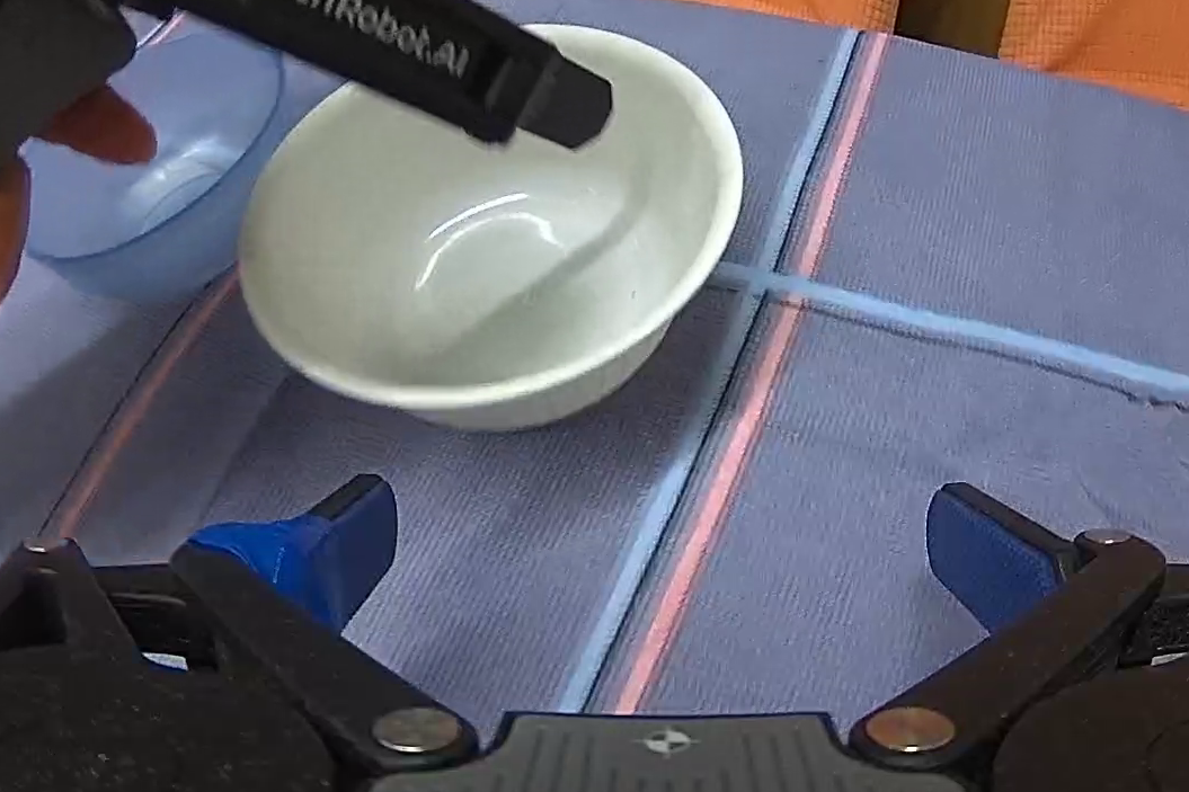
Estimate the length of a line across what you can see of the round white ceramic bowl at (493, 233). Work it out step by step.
Real size ≈ 11.1 cm
Edges: (252, 321), (742, 156)
Apparent size = sqrt((742 - 252)^2 + (321 - 156)^2) = 517 px
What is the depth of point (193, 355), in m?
0.21
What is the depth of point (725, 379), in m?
0.20
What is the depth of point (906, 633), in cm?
16.0
